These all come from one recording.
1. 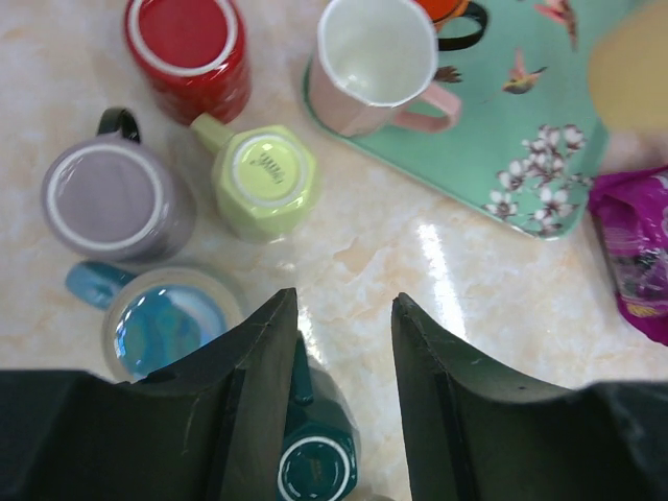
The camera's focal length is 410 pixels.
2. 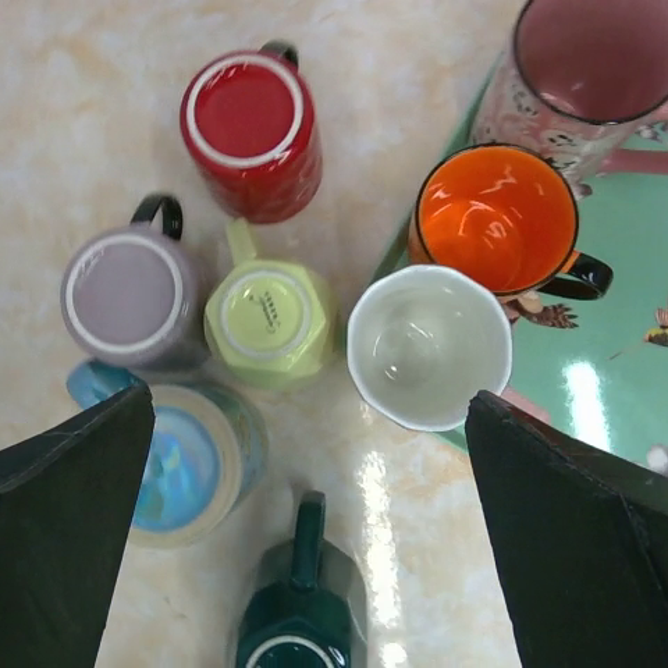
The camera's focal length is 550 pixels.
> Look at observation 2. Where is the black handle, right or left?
left
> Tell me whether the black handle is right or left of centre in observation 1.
left
